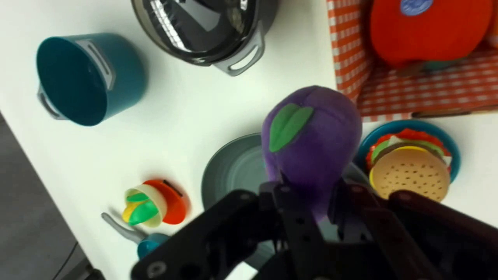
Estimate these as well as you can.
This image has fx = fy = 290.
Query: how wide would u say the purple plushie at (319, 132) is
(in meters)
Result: 0.045 meters
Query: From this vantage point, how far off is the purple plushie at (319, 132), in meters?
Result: 0.129 meters
